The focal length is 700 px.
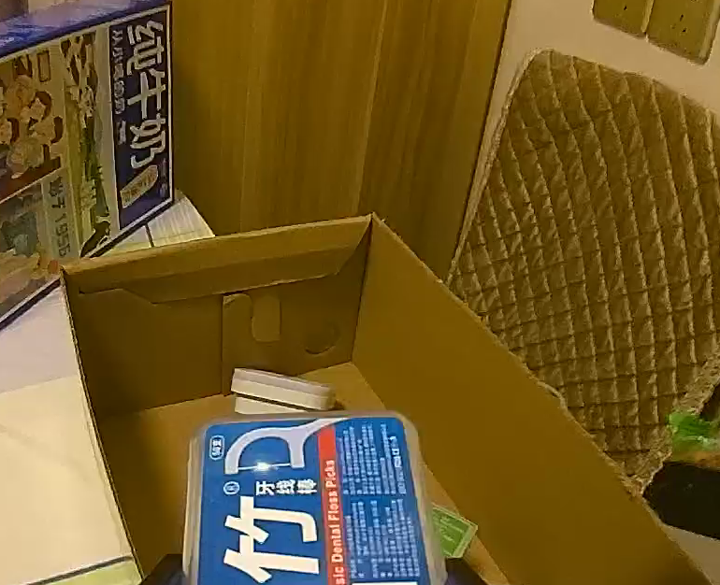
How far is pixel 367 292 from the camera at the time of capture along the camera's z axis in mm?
504

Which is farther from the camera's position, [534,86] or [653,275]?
[534,86]

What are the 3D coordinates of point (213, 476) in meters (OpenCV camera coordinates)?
(-0.032, 0.040, 0.147)

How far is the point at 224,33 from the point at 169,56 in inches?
3.77

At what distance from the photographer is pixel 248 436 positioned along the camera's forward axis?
0.513 feet

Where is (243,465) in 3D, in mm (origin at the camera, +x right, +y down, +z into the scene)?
(-26, 38, 149)

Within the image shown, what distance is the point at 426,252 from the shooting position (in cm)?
108.0

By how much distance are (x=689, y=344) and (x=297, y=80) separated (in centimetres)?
52.2

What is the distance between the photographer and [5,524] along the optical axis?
0.378 meters

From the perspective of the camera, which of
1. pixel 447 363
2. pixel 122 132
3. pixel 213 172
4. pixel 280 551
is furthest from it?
pixel 213 172

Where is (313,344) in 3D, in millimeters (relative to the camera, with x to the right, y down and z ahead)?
(-34, 38, 513)

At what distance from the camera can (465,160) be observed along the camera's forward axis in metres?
1.013

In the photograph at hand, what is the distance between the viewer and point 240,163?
0.811 metres

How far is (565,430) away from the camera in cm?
33.1

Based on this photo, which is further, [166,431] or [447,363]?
[166,431]

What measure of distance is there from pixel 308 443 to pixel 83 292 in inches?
11.40

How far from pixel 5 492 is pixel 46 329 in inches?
6.78

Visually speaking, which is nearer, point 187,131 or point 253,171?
point 187,131

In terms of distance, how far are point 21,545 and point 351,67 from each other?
65.2 cm

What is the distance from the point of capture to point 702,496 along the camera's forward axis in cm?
16.5

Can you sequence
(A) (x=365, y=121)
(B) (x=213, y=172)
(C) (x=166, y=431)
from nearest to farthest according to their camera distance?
(C) (x=166, y=431)
(B) (x=213, y=172)
(A) (x=365, y=121)

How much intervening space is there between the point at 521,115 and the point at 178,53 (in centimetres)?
41.7

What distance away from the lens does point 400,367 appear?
0.478 m
